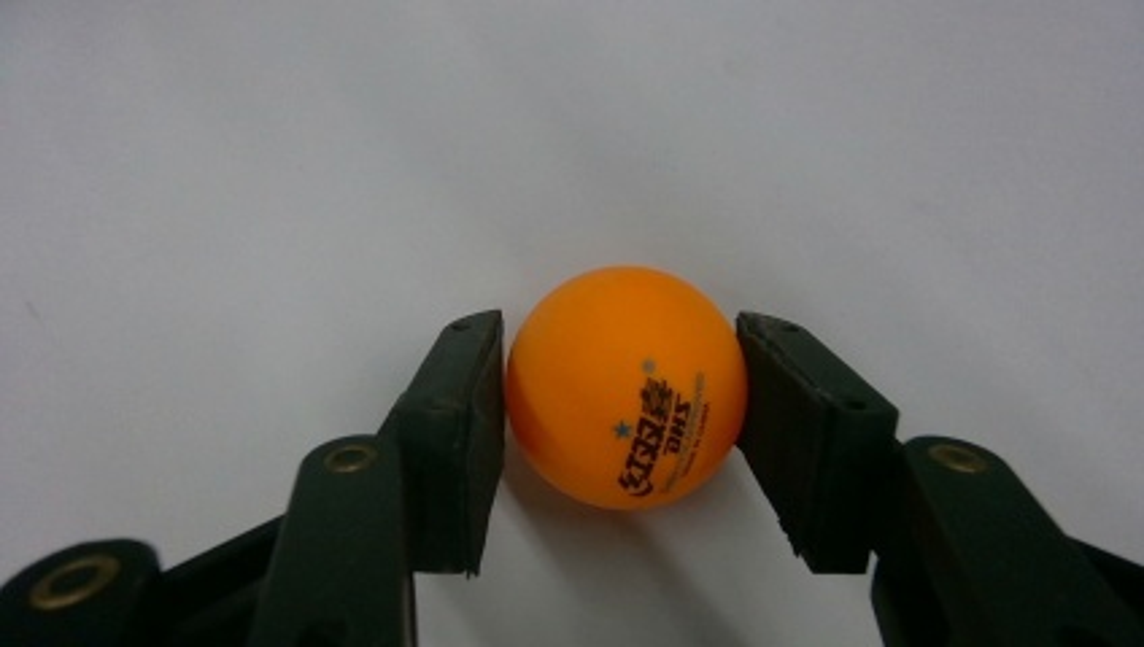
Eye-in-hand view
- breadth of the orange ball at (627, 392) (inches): 1.3
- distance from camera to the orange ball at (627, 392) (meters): 0.073
